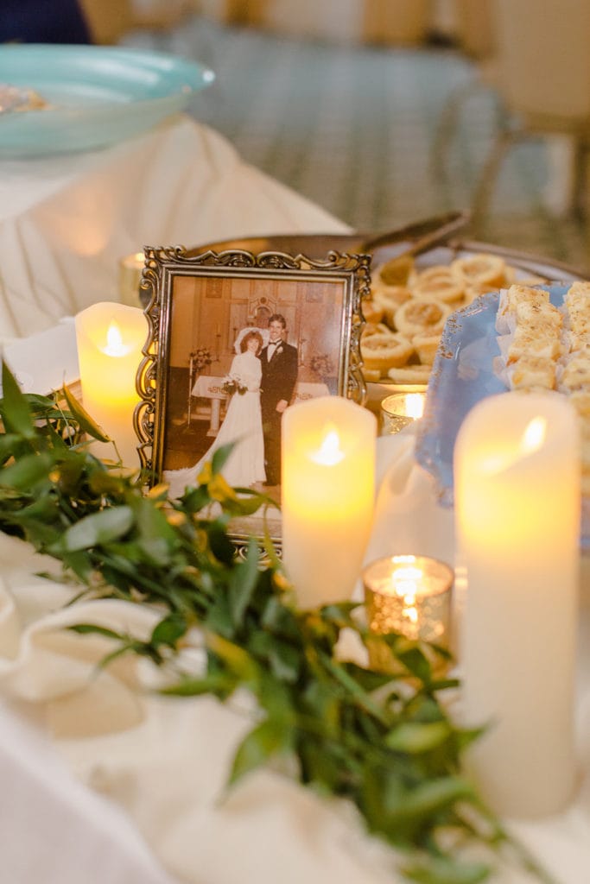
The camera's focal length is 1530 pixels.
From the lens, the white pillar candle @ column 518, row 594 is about 84.4 cm away.
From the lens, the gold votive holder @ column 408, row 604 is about 96.1 cm away.
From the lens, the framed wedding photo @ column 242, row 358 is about 114.3 cm away.
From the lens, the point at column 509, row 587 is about 84.4 cm away.
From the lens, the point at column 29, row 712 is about 94.3 cm away.
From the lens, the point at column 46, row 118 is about 143.5 cm away.
